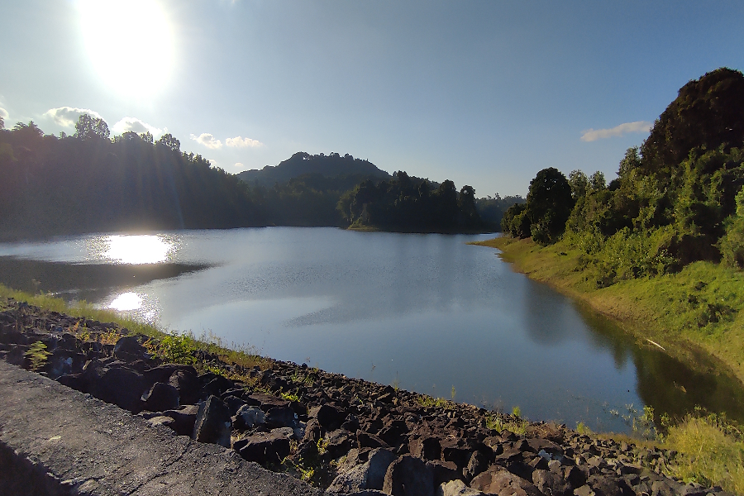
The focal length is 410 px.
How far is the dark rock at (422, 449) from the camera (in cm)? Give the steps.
Edges: (409, 447), (440, 447)
Actual size: about 35.0 cm
Apparent size = 440 - 409 = 31 px
Depth = focal length * actual size / apparent size = 410 * 35.0 / 31 = 462.9 cm
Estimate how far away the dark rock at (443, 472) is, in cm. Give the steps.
Edges: (432, 475), (462, 468)
Actual size: about 26.0 cm
Apparent size = sqrt((462 - 432)^2 + (475 - 468)^2) = 31 px
Depth = focal length * actual size / apparent size = 410 * 26.0 / 31 = 343.9 cm
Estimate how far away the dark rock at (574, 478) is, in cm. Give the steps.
Edges: (573, 465), (574, 488)
Actual size: about 23.0 cm
Apparent size = sqrt((574 - 573)^2 + (488 - 465)^2) = 23 px
Depth = focal length * actual size / apparent size = 410 * 23.0 / 23 = 410.0 cm
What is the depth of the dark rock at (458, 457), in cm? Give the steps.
Edges: (441, 453), (471, 453)
Actual size: about 32.4 cm
Apparent size = 471 - 441 = 30 px
Depth = focal length * actual size / apparent size = 410 * 32.4 / 30 = 442.8 cm
